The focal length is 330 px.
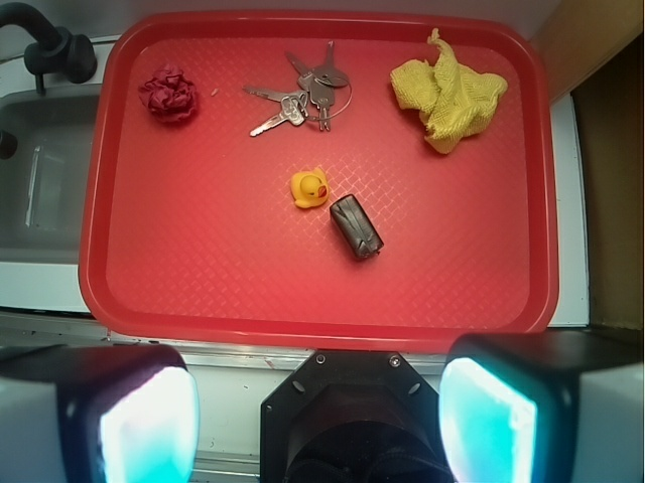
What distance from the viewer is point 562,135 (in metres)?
0.303

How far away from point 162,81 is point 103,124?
0.069m

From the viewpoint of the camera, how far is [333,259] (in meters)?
0.292

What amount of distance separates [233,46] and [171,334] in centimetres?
27.5

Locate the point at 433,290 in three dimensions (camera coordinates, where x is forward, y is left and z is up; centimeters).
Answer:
(28.8, -11.1, -3.8)

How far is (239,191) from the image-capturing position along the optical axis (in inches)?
11.81

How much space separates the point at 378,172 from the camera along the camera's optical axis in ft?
0.979

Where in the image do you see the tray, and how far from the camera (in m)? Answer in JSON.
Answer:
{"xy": [203, 262], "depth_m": 0.295}

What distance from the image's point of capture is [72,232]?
0.314 m

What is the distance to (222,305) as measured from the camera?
0.291 m

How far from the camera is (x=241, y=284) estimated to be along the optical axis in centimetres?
29.2

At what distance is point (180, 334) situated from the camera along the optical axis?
277 millimetres

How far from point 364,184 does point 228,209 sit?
4.89 inches

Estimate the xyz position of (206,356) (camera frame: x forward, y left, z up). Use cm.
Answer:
(29.4, 8.9, -9.9)

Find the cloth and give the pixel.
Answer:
(448, 96)

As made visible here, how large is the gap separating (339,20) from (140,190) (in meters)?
0.242
